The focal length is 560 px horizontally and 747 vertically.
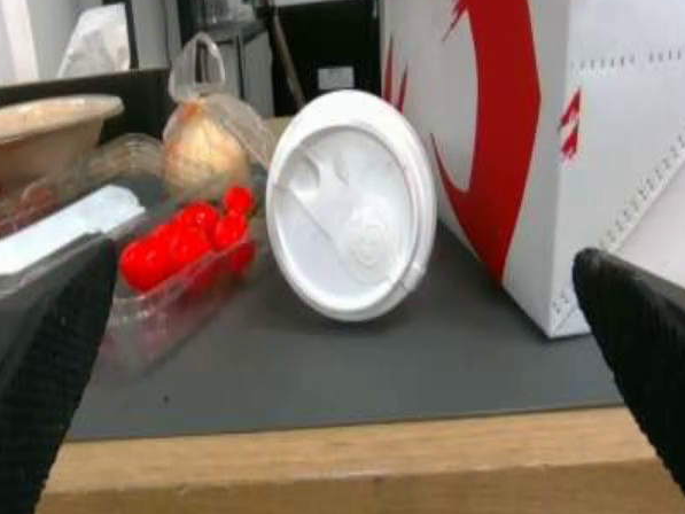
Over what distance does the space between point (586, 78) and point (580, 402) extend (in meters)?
0.102

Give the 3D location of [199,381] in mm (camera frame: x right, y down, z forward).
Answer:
(-70, 46, 267)

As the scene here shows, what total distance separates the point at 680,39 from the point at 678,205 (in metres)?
0.056

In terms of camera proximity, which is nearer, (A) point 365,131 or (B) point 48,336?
(B) point 48,336

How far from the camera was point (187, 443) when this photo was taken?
23.2cm

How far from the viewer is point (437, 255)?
0.364 m

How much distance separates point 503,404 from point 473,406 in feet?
0.040

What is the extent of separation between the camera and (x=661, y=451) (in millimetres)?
101

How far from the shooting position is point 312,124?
27.3 centimetres

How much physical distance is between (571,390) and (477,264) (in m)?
0.111

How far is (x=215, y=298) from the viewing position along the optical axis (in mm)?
319

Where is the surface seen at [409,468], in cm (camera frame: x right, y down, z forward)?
(2.4, 5.9, 21.2)

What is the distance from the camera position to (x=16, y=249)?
1.156ft

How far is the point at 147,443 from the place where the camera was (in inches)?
9.12

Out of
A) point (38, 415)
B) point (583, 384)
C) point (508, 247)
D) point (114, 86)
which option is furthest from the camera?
point (114, 86)

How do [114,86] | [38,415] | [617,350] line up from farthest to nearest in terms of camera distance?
[114,86]
[617,350]
[38,415]

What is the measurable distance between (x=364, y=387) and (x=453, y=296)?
0.086m

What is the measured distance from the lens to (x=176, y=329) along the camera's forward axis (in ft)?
0.953

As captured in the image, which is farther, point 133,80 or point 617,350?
point 133,80

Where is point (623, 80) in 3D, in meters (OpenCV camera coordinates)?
(0.119, -0.057, 0.245)

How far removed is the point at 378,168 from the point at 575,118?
0.290 ft

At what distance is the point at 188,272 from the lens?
29.0 cm

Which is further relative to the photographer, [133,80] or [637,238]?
[133,80]
